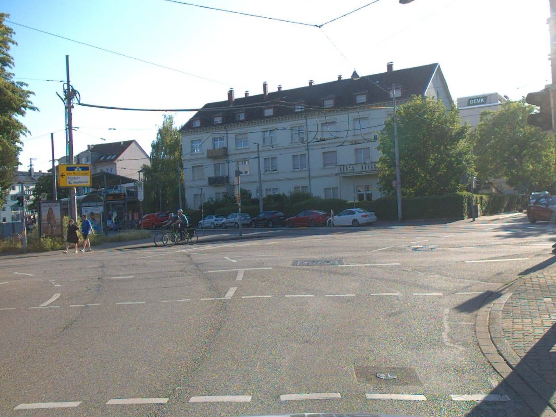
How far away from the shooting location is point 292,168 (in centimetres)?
7302

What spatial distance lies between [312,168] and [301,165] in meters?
1.71

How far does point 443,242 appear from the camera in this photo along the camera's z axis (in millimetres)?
18237

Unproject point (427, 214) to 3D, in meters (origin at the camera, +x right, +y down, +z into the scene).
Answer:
(11.66, 0.47, 43.25)

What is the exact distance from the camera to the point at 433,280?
34.5 ft

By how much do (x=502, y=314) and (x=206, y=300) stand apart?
457 cm

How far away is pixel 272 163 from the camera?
2947 inches

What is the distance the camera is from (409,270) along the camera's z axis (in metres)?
11.9

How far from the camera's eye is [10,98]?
104 ft

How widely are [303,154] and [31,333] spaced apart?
6562 cm

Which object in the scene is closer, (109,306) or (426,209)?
(109,306)

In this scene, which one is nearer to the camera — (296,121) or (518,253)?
(518,253)

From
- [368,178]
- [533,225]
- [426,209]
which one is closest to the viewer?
[533,225]

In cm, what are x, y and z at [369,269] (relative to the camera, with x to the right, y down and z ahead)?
(201, 128, 1226)

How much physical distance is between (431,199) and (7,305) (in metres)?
37.2

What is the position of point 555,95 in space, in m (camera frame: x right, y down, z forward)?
(3.59, -1.39, 7.09)

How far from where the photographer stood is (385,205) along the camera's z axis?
4614 cm

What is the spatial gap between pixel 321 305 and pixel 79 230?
2284 centimetres

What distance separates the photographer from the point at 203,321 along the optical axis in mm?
7558

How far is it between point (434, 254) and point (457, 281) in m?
4.68

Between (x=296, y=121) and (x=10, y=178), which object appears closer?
(x=10, y=178)

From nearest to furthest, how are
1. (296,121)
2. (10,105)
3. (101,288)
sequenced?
(101,288), (10,105), (296,121)

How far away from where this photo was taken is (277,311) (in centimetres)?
799
